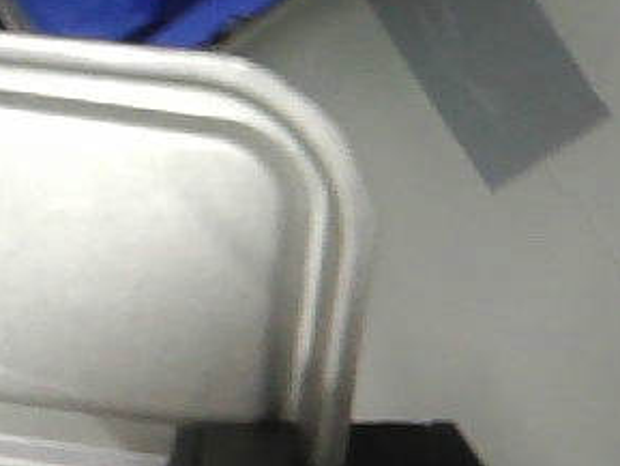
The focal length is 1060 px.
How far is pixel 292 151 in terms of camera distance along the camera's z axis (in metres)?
0.118

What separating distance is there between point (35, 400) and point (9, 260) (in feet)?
0.060

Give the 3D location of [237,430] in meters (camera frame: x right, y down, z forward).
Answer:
(-0.008, 0.020, 0.110)

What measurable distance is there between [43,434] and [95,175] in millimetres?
35

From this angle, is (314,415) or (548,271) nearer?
(314,415)

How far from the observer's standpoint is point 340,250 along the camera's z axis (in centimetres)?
11.8

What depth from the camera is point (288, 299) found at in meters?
0.120

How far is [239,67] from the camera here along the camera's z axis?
11.5 centimetres

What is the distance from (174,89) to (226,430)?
0.038 m

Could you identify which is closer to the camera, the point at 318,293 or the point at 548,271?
the point at 318,293

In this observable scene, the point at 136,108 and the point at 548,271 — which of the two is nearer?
the point at 136,108

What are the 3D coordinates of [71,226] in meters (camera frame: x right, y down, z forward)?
(-0.028, -0.001, 0.124)

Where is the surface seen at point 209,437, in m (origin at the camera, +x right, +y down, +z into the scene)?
(-0.010, 0.021, 0.107)

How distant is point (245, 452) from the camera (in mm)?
104

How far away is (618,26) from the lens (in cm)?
98.3

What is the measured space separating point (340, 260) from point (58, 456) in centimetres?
4.7

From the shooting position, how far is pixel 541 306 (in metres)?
0.983

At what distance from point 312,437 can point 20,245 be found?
0.043 metres

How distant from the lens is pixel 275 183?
0.120 m

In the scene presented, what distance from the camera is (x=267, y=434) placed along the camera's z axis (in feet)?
0.357
